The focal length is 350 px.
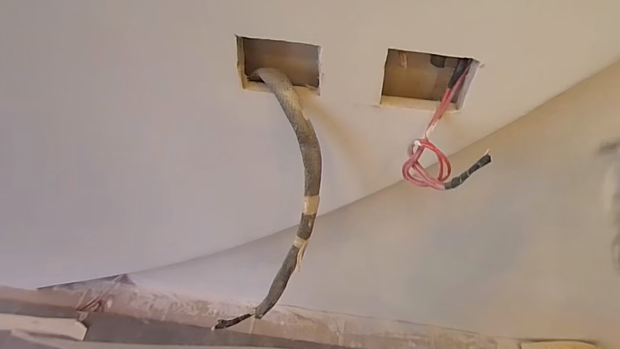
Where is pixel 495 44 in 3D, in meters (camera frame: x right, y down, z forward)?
(0.248, -0.175, 0.471)

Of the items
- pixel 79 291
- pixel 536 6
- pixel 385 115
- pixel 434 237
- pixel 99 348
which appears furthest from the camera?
pixel 79 291

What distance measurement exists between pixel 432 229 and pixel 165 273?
24.50 inches

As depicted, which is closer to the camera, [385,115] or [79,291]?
[385,115]

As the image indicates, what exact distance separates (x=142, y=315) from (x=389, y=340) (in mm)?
563

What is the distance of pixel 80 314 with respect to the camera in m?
0.792

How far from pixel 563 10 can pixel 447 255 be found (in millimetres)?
386

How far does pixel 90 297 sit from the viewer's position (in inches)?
32.93

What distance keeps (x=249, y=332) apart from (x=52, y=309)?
451 millimetres

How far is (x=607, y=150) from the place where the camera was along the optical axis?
297 mm

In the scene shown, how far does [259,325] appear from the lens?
804 millimetres

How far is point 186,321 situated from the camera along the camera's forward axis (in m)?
0.802

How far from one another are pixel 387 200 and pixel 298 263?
0.545 feet

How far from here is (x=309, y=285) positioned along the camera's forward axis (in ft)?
2.773

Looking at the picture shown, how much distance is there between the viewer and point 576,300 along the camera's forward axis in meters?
0.774

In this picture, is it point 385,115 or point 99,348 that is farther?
point 99,348

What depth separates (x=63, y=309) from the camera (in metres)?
0.810

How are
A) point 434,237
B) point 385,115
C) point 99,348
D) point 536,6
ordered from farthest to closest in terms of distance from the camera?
1. point 99,348
2. point 434,237
3. point 536,6
4. point 385,115

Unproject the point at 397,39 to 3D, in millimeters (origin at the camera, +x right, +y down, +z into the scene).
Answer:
(114, -176, 459)

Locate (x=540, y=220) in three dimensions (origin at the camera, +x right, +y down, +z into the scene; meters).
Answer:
(0.324, 0.064, 0.492)

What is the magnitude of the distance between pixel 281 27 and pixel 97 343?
2.565ft

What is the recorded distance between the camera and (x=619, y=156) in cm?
29.2

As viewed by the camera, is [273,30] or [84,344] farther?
[84,344]
